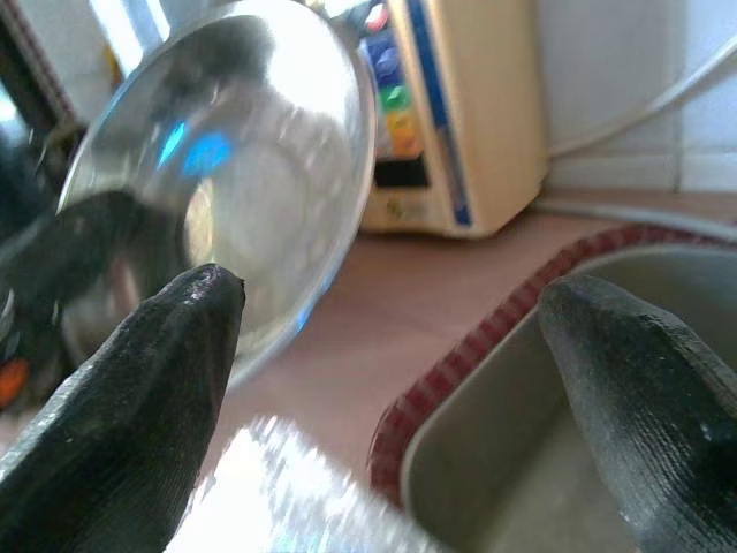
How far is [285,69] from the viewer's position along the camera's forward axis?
0.20 meters

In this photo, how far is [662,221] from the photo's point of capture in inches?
14.58

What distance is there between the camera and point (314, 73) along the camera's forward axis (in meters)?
0.19

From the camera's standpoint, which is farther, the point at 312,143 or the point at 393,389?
the point at 393,389

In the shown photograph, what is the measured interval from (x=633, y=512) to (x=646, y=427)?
0.045 ft

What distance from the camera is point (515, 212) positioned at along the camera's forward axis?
1.365 ft

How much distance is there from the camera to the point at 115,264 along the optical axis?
0.21 metres

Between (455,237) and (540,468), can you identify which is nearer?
(540,468)

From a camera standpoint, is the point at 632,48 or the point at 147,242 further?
the point at 632,48

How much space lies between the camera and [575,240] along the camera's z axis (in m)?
0.39

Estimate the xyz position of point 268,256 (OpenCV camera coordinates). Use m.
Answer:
(-0.040, -0.005, 0.192)

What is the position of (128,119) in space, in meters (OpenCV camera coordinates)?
(-0.120, -0.075, 0.232)

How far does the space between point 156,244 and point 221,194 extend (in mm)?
40

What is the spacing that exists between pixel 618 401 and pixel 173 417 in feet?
0.22

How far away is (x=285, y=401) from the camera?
0.32 metres

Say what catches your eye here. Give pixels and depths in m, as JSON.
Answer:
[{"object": "bowl", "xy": [229, 172], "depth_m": 0.207}]

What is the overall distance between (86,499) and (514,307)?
1.057 ft

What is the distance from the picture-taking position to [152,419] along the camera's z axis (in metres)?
0.06
